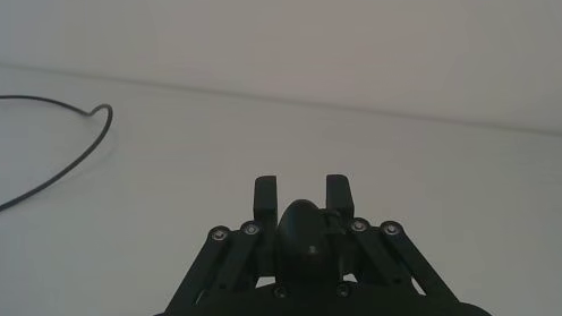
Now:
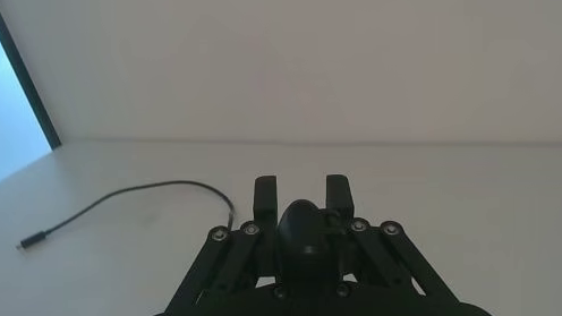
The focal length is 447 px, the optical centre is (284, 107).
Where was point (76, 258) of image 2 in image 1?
out of view
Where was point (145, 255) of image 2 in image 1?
out of view
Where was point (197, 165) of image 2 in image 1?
[47, 87]
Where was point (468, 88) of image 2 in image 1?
[332, 50]
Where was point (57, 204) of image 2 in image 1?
out of view
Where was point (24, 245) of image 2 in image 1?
out of view
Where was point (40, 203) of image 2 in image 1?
out of view
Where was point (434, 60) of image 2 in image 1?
[306, 17]
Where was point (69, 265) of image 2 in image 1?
out of view
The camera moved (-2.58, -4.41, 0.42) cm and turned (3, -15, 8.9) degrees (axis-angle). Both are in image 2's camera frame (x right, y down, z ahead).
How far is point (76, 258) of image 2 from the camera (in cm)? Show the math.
Same point in image 1: out of view, so can't triangulate
Depth by eye ≈ 52.6 cm
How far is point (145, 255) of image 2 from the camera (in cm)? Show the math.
Same point in image 1: out of view, so can't triangulate
Depth by eye ≈ 50.5 cm
